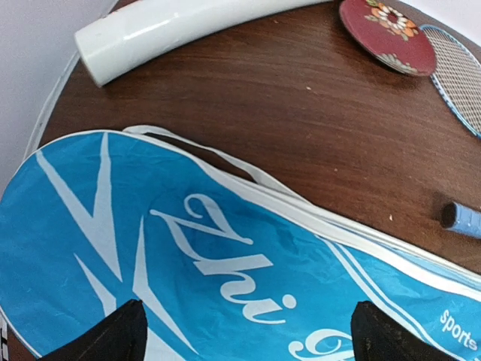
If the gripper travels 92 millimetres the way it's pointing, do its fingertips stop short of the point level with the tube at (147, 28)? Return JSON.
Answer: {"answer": true}
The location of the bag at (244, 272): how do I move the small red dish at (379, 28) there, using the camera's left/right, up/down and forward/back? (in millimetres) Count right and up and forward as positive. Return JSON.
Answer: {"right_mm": -192, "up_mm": -289, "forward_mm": -104}
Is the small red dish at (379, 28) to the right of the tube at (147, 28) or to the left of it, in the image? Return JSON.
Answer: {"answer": "right"}
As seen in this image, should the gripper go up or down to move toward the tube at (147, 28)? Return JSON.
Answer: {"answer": "up"}
